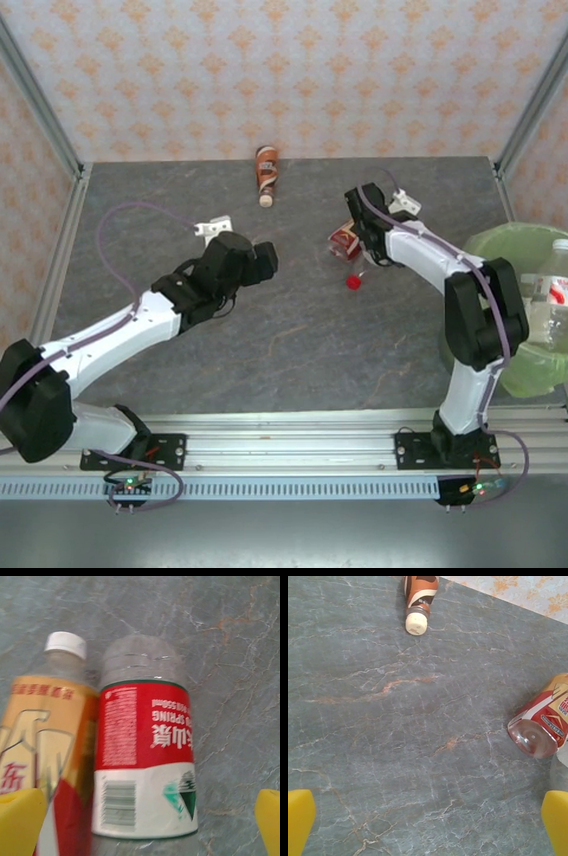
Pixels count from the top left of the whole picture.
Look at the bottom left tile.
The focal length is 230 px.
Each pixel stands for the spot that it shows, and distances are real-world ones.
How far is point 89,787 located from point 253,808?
0.395 feet

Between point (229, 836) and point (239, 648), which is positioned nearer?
point (229, 836)

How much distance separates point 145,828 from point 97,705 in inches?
3.44

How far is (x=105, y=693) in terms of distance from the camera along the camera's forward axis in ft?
0.497

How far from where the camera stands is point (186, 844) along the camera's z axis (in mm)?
125

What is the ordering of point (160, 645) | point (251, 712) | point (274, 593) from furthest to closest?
point (274, 593)
point (251, 712)
point (160, 645)

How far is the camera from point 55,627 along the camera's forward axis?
0.770ft

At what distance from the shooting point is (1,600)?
25.5cm

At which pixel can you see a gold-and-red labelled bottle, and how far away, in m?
(42, 745), 0.137 m

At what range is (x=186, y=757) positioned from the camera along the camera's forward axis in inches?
5.47

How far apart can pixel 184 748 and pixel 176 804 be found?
0.107 feet

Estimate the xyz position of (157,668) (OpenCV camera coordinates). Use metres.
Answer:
(0.011, -0.030, 0.146)

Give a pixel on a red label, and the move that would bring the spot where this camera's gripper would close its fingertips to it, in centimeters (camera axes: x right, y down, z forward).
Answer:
[144,751], offset (-0.2, -1.4, 3.6)

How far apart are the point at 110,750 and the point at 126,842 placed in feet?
0.164

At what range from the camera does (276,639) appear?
0.195 meters

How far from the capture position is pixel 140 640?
0.157 metres

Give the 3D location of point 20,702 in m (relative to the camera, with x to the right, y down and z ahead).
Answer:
(-0.074, -0.009, 0.145)

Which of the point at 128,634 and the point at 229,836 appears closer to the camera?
the point at 229,836

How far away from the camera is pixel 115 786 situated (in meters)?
0.129
